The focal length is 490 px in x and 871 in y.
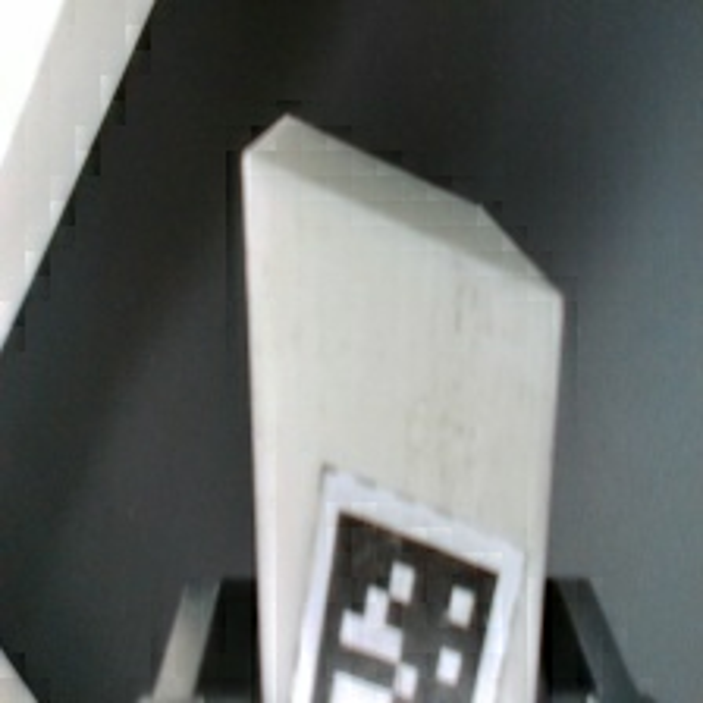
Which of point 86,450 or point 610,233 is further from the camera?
point 86,450

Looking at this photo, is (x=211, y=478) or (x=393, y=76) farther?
(x=211, y=478)

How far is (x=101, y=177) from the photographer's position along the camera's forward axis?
12.4cm

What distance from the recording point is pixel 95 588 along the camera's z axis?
14.6cm

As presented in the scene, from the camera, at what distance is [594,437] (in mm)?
123

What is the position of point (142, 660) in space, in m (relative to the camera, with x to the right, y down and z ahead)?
(-0.064, 0.053, 0.149)

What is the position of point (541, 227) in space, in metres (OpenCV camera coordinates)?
(0.043, -0.015, 0.115)

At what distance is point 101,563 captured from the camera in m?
0.14

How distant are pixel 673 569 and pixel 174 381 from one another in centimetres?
13.2

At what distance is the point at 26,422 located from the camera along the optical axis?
0.14m

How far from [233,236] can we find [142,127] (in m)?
0.03

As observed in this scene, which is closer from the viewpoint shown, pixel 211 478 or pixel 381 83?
pixel 381 83

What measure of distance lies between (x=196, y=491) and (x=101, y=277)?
4.0cm

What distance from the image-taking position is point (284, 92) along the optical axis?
116mm

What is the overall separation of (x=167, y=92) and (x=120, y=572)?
79 mm

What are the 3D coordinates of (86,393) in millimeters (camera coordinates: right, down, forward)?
(-73, 7, 135)

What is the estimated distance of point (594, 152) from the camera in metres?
0.11

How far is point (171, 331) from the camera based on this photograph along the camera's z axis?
13.0 centimetres

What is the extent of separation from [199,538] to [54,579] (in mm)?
46

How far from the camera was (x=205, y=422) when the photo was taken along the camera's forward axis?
0.13m

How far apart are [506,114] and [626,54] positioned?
25mm
